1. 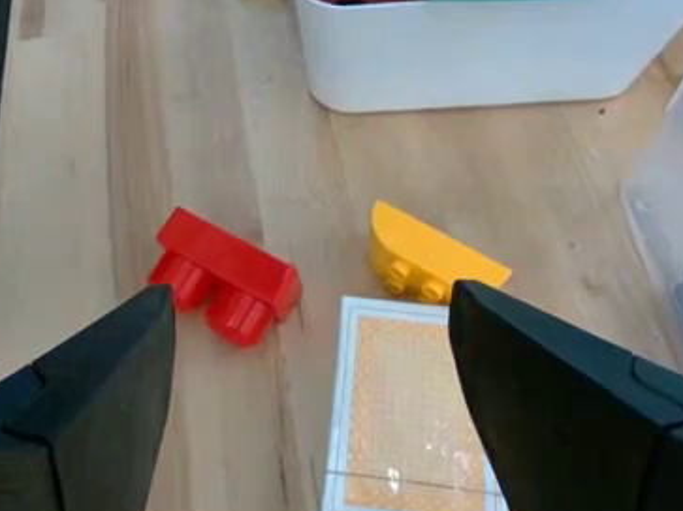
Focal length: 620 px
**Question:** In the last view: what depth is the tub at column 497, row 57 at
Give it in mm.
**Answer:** It's 292 mm away.

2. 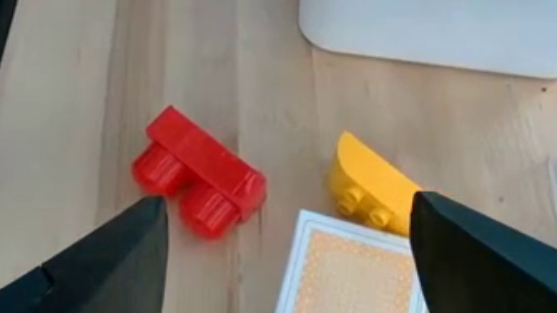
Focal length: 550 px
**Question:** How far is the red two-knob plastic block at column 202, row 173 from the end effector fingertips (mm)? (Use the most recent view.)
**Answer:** About 150 mm.

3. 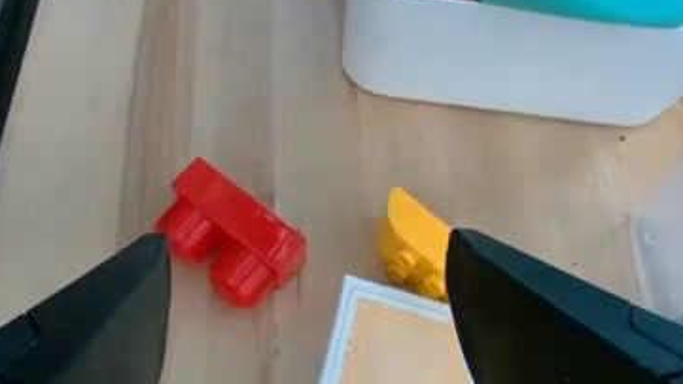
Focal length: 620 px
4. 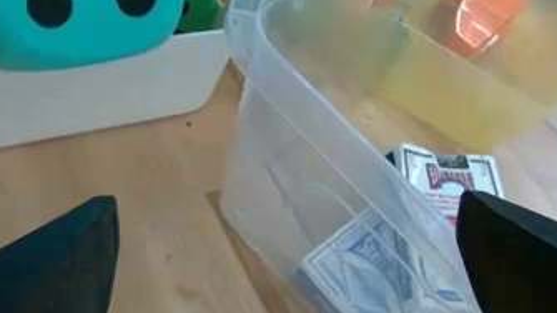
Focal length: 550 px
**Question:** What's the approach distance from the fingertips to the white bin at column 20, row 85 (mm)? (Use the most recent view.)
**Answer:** I'd say 148 mm.

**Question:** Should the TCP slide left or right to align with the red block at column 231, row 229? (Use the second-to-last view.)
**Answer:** From what I can see, left.

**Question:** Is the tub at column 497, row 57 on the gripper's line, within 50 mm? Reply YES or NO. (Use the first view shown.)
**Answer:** NO

